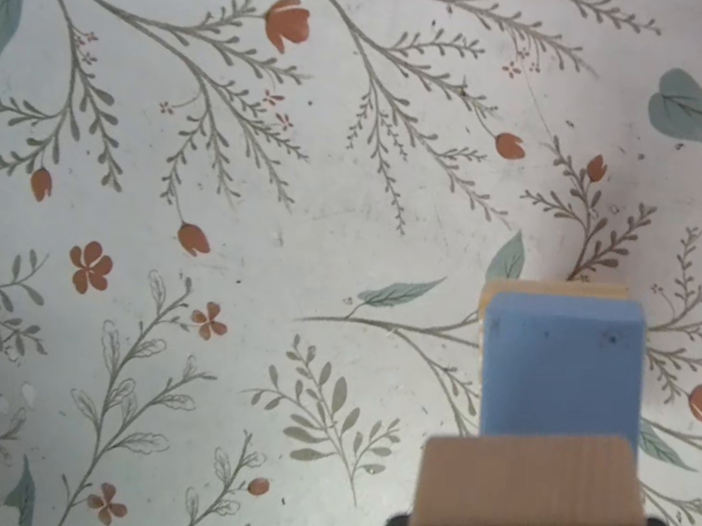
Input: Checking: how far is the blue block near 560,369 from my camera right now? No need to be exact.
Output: 105 millimetres
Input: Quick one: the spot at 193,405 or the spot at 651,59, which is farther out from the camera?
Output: the spot at 193,405
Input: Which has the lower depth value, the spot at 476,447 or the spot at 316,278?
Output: the spot at 476,447
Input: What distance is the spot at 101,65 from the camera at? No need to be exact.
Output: 236 millimetres
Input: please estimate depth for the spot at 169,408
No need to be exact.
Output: 249 millimetres
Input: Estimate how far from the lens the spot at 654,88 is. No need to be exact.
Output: 169 millimetres
